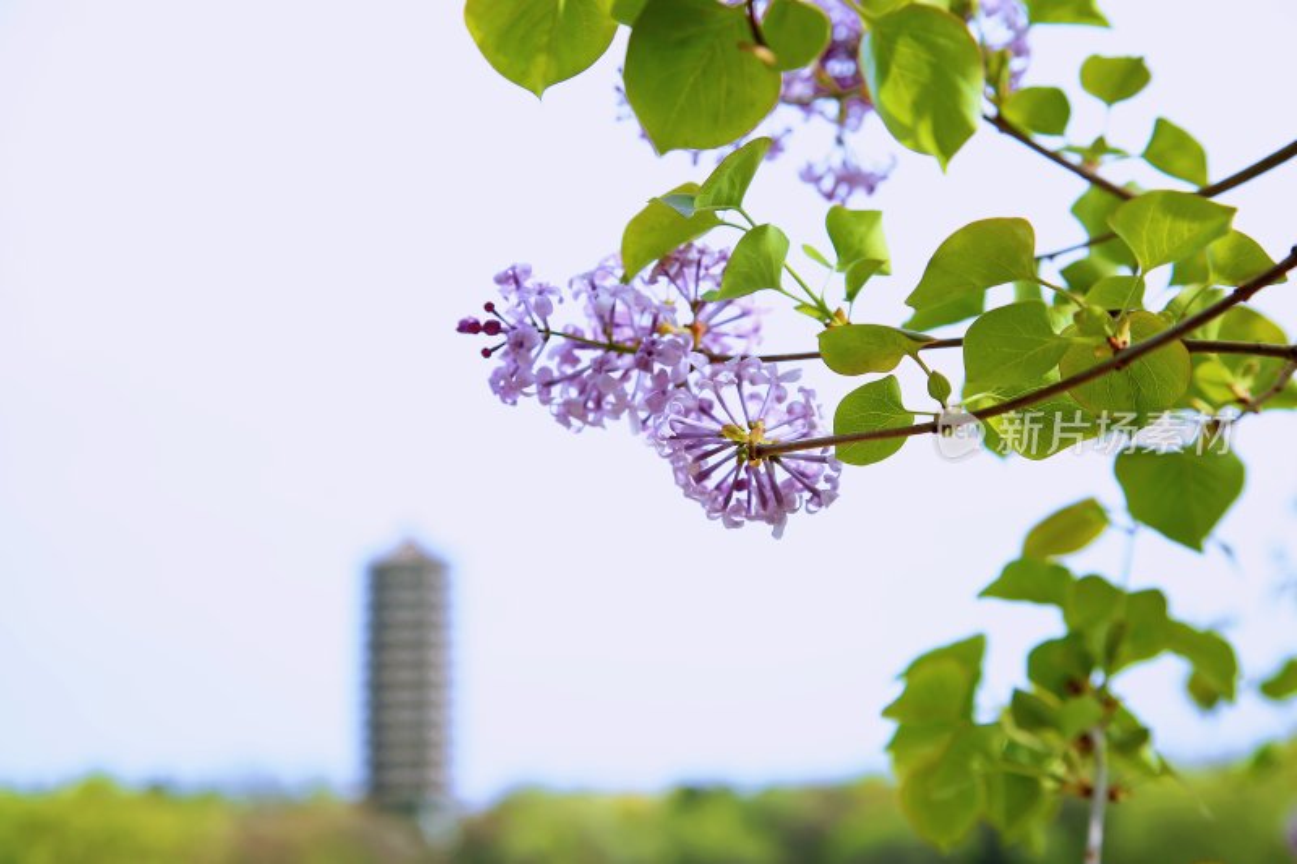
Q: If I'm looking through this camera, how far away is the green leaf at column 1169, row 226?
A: I'd say 74.9 centimeters.
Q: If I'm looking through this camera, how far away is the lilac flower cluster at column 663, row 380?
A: I'd say 79.1 centimeters.
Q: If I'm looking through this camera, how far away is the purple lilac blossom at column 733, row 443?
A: I'd say 75.3 centimeters.
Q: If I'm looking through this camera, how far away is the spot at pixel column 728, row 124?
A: I'd say 66.6 centimeters.
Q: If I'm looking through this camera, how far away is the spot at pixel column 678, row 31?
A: I'd say 65.0 centimeters.
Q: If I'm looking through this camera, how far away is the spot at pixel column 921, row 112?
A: I'd say 65.1 centimeters.
